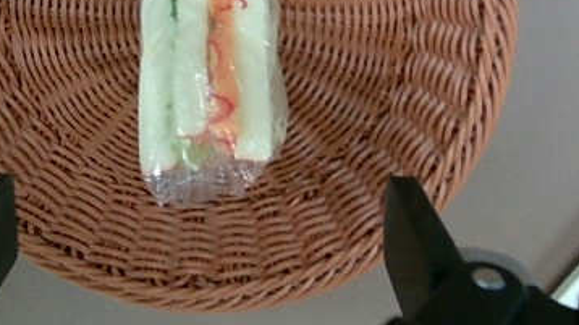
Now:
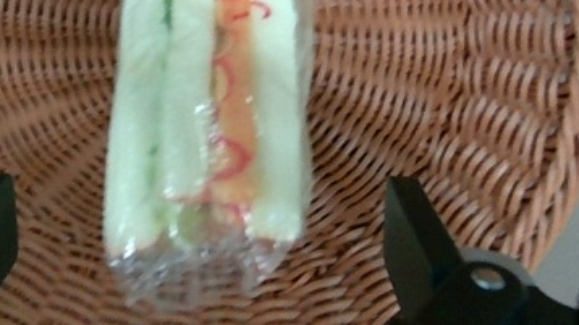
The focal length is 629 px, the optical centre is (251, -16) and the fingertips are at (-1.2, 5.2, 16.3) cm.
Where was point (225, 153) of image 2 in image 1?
[216, 104]
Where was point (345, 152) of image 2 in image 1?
[322, 102]
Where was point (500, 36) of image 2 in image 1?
[436, 5]
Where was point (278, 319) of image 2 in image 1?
[277, 231]
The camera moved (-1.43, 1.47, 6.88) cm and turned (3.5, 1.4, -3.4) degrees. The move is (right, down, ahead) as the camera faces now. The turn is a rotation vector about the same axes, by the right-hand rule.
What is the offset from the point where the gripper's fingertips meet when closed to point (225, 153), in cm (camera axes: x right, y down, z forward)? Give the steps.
Same point in image 1: (216, 104)
Lens distortion: small
Without the rotation = (216, 104) rotated by (-3.5, -1.4, 3.4) degrees = (192, 142)
Disparity in x = 192 - 225 = -33 px
Pixels from centre = 192 - 251 = -59 px
Depth = (focal length * move right - pixels from centre * move ahead) / disparity = (629 * (-1.43) - (-59) * 6.88) / (-33) = (-899.47 - (-405.92)) / (-33) = -493.55 / (-33) = 15.0 cm
Right of the camera = (x - centre x) * depth / focal length = (225 - 251) * 15.0 / 629 = -0.6 cm
Down from the camera = (y - centre y) * depth / focal length = (153 - (-16)) * 15.0 / 629 = 4.0 cm
Offset = (right, down, depth) - fingertips = (-0.6, 4.0, 15.0) - (-1.2, 5.2, 16.3) = (0.6, -1.2, -1.3) cm
If I closed now, would that point be between the fingertips? maybe
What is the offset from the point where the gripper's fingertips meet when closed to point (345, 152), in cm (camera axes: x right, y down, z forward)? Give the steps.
Same point in image 1: (322, 102)
Lens distortion: small
Without the rotation = (322, 102) rotated by (-3.5, -1.4, 3.4) degrees = (299, 146)
Disparity in x = 299 - 345 = -46 px
Pixels from centre = 299 - 251 = 48 px
Depth = (focal length * move right - pixels from centre * move ahead) / disparity = (629 * (-1.43) - 48 * 6.88) / (-46) = (-899.47 - 330.24) / (-46) = -1229.71 / (-46) = 26.7 cm
Right of the camera = (x - centre x) * depth / focal length = (345 - 251) * 26.7 / 629 = 4.0 cm
Down from the camera = (y - centre y) * depth / focal length = (152 - (-16)) * 26.7 / 629 = 7.1 cm
Offset = (right, down, depth) - fingertips = (4.0, 7.1, 26.7) - (-1.2, 5.2, 16.3) = (5.2, 1.9, 10.4) cm
If I closed now, would that point be between the fingertips? no
